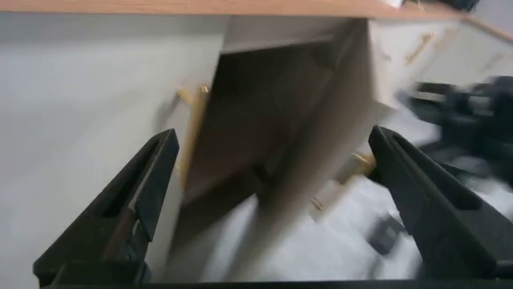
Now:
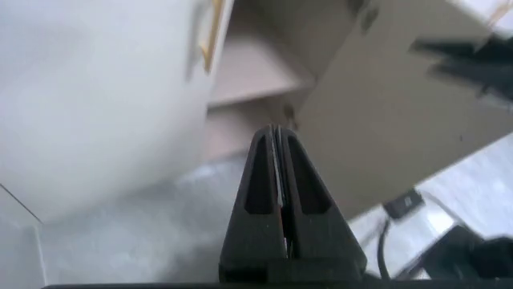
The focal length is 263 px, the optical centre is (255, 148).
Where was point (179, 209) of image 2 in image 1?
out of view
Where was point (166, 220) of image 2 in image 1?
out of view
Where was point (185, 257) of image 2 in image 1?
out of view
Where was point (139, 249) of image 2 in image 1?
out of view
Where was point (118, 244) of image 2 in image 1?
out of view
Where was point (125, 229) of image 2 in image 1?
out of view
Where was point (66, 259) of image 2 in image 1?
out of view
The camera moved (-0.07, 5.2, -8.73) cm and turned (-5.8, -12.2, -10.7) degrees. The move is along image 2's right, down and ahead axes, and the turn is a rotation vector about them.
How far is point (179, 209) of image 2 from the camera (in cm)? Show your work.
In image 1: out of view, so can't triangulate
Depth: about 83.3 cm
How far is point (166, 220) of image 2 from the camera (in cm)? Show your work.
In image 1: out of view, so can't triangulate
Depth: about 80.3 cm
